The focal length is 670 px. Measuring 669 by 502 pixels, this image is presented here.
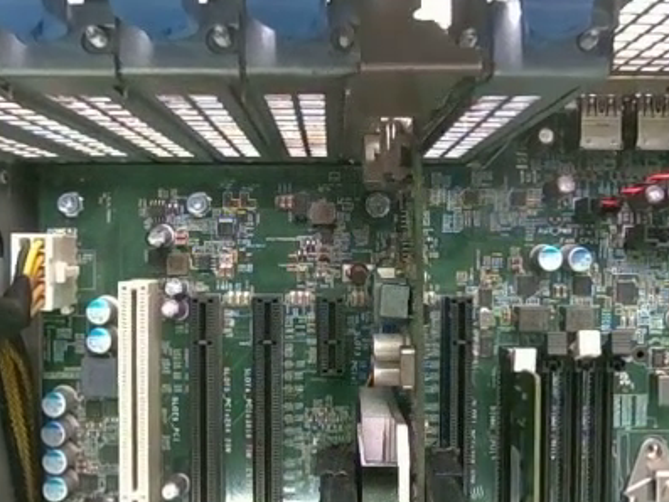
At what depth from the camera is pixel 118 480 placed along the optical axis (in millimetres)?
216

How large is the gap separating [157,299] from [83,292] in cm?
2.6

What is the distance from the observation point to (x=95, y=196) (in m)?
0.22

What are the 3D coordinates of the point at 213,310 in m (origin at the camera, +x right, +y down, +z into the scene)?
(-0.039, 0.019, 0.214)

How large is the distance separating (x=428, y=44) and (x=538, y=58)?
1.8cm

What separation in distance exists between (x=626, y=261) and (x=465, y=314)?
0.191 feet

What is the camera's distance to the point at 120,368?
207mm

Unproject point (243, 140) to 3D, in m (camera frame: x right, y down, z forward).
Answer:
(-0.024, -0.029, 0.177)

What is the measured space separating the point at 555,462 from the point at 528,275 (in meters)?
0.06

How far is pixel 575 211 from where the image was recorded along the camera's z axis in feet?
0.71

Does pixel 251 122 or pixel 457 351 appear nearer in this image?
pixel 251 122

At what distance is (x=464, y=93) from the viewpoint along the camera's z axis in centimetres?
12.4

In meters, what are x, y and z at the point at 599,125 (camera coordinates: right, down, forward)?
(0.082, -0.039, 0.203)

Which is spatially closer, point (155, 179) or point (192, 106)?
point (192, 106)

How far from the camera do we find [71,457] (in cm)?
21.4

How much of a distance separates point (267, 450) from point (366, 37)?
149 mm

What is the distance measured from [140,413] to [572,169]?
0.16 metres

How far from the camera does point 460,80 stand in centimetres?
11.8

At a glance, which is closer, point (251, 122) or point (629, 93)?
point (251, 122)

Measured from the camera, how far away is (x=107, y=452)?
0.22 meters

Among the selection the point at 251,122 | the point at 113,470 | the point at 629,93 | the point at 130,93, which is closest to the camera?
the point at 130,93

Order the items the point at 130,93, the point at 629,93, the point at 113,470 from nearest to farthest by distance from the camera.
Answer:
the point at 130,93 < the point at 629,93 < the point at 113,470

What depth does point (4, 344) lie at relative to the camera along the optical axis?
0.19 meters
